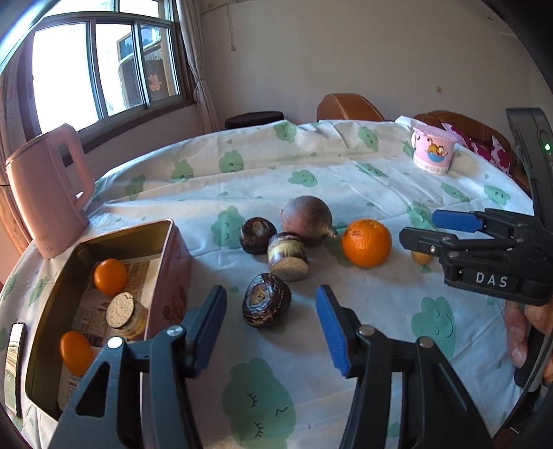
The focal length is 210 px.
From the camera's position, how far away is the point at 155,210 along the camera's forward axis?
0.283 metres

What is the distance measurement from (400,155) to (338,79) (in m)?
2.151

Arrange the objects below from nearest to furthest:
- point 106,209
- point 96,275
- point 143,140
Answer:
point 96,275
point 106,209
point 143,140

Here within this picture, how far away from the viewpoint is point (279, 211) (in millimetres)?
251

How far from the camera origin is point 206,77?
1.861 meters

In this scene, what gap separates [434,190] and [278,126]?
1.034 ft

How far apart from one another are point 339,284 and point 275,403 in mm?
107

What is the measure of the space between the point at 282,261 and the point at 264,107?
2461 millimetres

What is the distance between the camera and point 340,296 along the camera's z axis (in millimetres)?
159

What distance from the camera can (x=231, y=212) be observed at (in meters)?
0.258

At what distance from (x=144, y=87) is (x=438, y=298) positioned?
2.011 m

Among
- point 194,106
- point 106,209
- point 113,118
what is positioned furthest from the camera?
point 194,106

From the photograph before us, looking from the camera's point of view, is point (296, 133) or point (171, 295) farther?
point (296, 133)

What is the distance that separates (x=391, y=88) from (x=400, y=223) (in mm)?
2578

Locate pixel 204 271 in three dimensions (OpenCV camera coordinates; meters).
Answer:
(-0.063, 0.033, 0.193)

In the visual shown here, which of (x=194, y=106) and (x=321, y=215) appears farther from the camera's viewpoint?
(x=194, y=106)

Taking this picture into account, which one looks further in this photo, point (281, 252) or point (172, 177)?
point (172, 177)

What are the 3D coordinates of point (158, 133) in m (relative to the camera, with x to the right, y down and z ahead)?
(-0.912, -0.843, 1.407)

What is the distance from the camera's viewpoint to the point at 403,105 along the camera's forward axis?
1.798 meters

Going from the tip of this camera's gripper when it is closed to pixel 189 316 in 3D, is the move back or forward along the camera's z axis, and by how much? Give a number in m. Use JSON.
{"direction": "back", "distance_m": 0.043}

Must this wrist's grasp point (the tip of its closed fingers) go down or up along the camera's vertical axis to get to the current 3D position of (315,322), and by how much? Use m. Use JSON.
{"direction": "down", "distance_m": 0.029}

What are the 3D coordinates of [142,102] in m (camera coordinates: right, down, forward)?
(-1.062, -1.112, 1.249)

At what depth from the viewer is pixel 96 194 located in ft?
1.073

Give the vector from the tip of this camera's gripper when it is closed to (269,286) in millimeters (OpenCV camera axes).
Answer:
(0, 0, 16)

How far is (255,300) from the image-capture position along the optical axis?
142mm

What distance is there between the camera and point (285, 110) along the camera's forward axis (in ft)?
6.939

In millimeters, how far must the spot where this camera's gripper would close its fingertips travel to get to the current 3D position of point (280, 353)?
46
